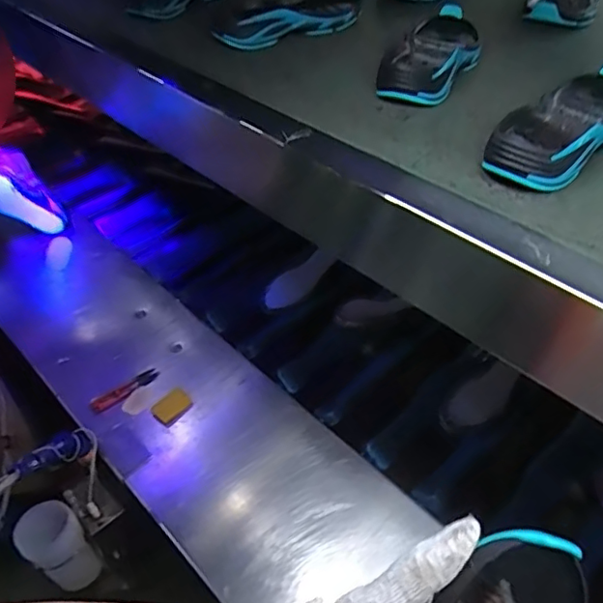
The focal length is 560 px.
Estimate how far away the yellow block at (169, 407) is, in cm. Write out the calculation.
Edge pixels: (156, 420), (187, 393)
Physical span: about 5.8 cm
Span in pixels = sqrt((187 - 156)^2 + (420 - 393)^2) = 41 px
Distance from the camera = focal length * physical span / span in pixels = 560 * 5.8 / 41 = 79.2 cm
